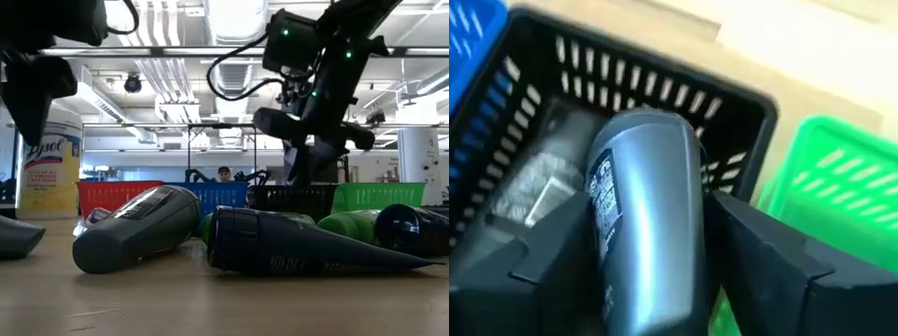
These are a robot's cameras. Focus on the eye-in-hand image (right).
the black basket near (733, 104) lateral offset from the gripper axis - right by 3.1 cm
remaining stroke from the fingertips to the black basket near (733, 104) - 3.7 cm
